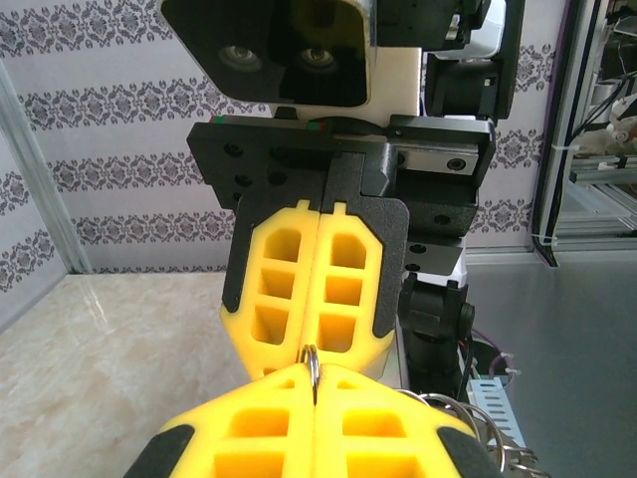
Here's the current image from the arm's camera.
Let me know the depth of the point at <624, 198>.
approximately 92.8 cm
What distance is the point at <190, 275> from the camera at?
approximately 81.9 cm
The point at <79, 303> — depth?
approximately 76.8 cm
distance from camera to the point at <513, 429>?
approximately 44.9 cm
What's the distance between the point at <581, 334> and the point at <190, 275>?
approximately 69.9 cm
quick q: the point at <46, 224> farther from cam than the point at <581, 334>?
yes
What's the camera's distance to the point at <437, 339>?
approximately 48.1 cm
